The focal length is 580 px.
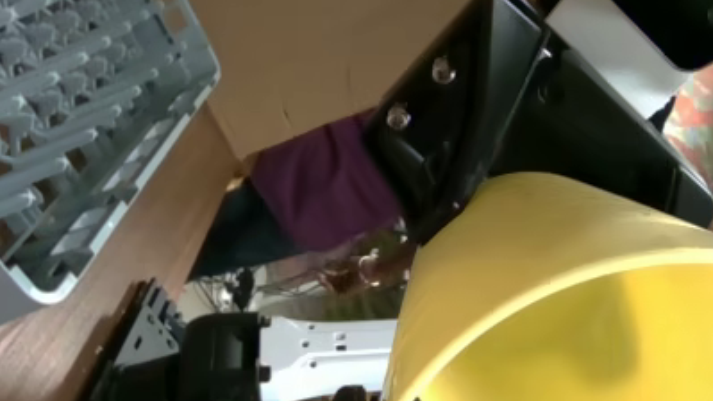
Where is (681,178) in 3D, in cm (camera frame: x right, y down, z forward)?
(10.2, -0.7, 17.8)

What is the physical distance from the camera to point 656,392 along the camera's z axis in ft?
0.429

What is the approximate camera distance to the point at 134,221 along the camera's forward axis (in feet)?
2.171

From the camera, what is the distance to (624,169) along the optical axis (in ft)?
0.601

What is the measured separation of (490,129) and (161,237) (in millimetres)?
624

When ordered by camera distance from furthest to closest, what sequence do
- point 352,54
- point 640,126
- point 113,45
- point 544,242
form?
point 352,54 > point 113,45 > point 640,126 > point 544,242

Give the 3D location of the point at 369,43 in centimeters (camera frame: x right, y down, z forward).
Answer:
(2.0, -24.0, 89.6)

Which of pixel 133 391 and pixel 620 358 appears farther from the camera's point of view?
pixel 133 391

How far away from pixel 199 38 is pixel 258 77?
0.170 meters

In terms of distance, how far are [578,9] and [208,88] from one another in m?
0.608

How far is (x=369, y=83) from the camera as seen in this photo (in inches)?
36.58

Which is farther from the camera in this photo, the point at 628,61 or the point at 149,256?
the point at 149,256

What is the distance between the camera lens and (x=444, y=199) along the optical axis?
13.8 cm

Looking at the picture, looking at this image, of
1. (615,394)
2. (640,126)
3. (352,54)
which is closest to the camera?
(615,394)

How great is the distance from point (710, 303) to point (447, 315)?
70mm

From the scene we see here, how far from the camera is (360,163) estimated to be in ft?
3.517

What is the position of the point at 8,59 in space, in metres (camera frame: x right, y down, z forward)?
(-0.312, -0.126, 0.531)

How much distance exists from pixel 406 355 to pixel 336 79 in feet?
2.848

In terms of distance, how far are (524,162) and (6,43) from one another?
1.690 feet

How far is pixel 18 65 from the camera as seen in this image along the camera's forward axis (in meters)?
0.543

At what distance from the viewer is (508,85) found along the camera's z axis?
0.150 metres

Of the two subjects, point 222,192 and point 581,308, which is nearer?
point 581,308

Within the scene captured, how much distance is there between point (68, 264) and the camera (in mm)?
414
